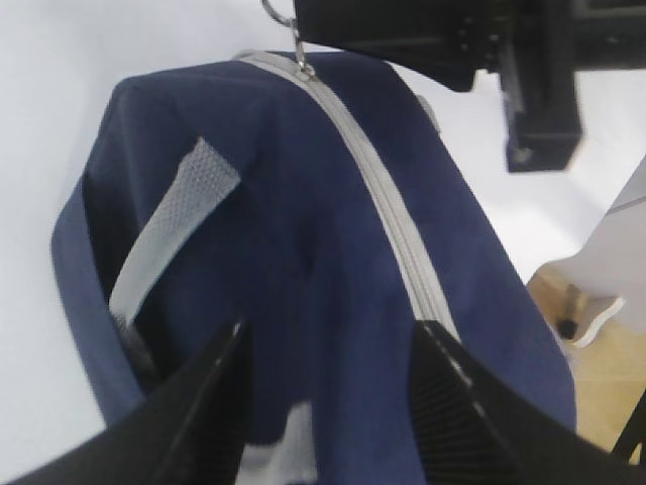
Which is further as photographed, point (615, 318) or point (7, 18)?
point (615, 318)

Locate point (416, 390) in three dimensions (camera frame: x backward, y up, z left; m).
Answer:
(-0.112, -0.037, -0.021)

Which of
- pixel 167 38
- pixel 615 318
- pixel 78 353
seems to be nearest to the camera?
pixel 78 353

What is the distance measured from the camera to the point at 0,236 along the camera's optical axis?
315 mm

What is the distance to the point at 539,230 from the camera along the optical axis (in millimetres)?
479

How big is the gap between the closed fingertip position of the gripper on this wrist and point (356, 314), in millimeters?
33

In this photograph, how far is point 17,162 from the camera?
33.1 centimetres

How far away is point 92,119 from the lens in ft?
1.162

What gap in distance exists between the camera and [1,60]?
1.135 ft

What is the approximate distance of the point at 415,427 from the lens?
11.3 cm

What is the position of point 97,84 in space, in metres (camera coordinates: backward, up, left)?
(-0.363, 0.103, 0.163)

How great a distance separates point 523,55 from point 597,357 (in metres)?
1.511

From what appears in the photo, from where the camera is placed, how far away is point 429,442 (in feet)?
0.337

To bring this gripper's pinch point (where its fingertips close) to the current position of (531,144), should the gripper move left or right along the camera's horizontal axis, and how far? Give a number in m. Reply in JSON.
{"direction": "right", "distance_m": 0.062}

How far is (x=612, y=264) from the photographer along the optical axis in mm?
1230

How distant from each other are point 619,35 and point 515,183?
1.090 ft

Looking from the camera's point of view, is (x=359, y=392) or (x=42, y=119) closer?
(x=359, y=392)

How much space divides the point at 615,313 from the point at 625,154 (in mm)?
949

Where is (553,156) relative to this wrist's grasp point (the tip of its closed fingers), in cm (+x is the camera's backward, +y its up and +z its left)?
(-3.6, 5.7, -6.9)

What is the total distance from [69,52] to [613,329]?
1.575m

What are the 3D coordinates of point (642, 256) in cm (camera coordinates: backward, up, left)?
(-114.2, -6.8, -72.8)

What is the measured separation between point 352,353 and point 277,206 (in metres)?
0.054

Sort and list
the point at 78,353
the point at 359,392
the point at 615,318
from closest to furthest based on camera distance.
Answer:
the point at 359,392 < the point at 78,353 < the point at 615,318

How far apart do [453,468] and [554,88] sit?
0.383 feet

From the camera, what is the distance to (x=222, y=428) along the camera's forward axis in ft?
0.295

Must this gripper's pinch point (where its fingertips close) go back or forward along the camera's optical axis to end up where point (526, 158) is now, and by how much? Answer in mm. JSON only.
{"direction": "forward", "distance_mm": 39}
